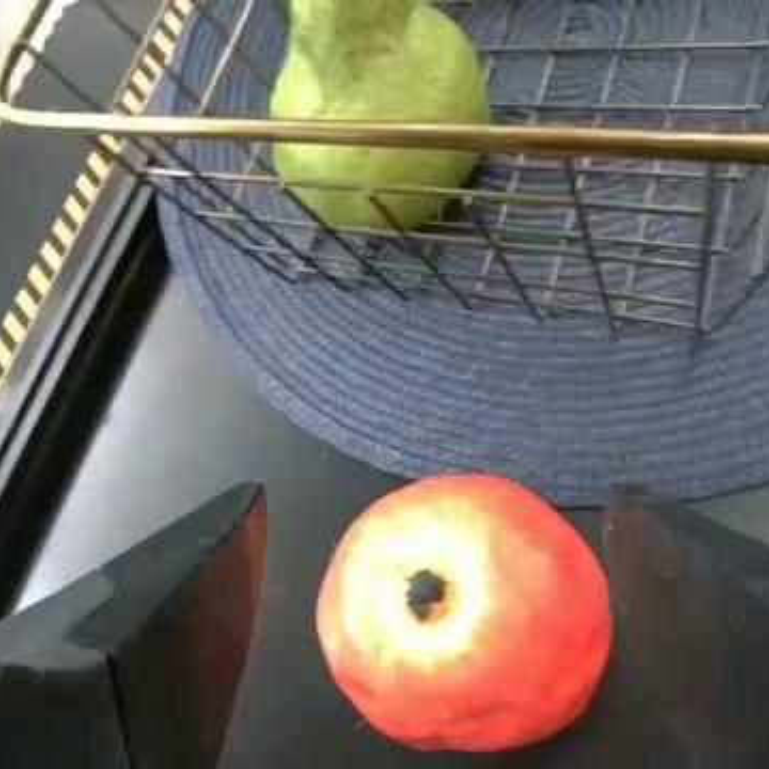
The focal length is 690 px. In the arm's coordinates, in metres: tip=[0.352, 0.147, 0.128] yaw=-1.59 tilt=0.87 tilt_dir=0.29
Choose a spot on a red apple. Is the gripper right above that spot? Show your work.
Red apple: pixel (466, 616)
Spot straight below the gripper: (508, 581)
Offset right in the image: about -0.010 m
Offset up in the image: about -0.007 m
Image right, in the arm's axes = (cos(yaw), sin(yaw)) = (cos(-1.59), sin(-1.59)) = (-0.019, -1.000)
Image up, in the arm's axes = (-sin(yaw), cos(yaw)) = (1.000, -0.019)
Move = offset right * image right + offset up * image up = -0.010 * (-0.019, -1.000) + (-0.007) * (1.000, -0.019) = (-0.007, 0.010) m
Target = tip + move = (0.352, 0.147) + (-0.007, 0.010) = (0.345, 0.157) m
Distance to move = sqrt((-0.007)^2 + 0.010^2) = 0.012 m
Lined up (within 0.02 m)? 0.012 < 0.02, so yes
